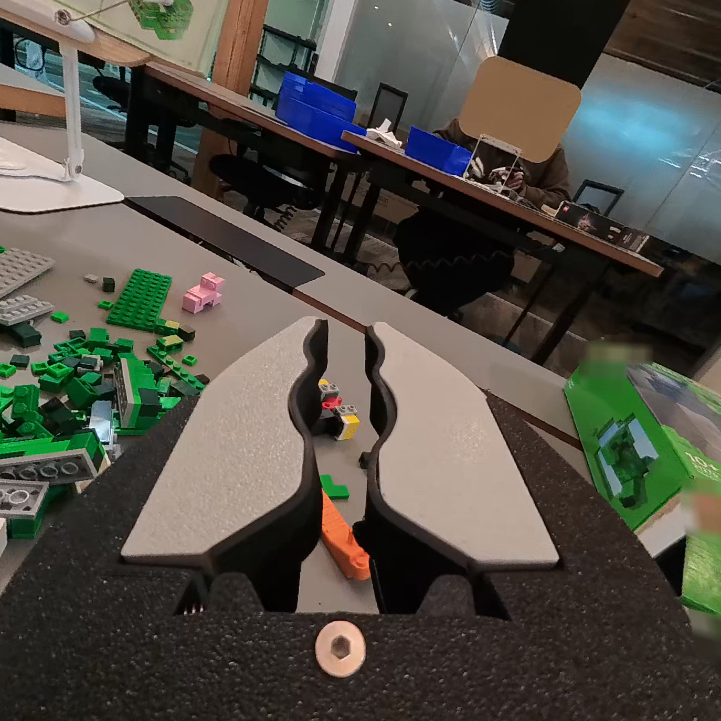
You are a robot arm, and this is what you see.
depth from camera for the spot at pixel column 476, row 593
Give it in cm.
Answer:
6.3cm.
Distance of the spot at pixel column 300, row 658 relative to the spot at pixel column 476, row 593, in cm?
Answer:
The distance is about 2.8cm.
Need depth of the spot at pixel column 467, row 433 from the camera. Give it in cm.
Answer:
About 8.6cm from the camera.
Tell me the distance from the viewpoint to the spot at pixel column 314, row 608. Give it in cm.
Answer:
It's roughly 19.1cm from the lens.
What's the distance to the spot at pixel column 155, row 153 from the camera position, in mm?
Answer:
Estimated at 2224mm.
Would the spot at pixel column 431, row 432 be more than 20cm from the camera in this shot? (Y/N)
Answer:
N
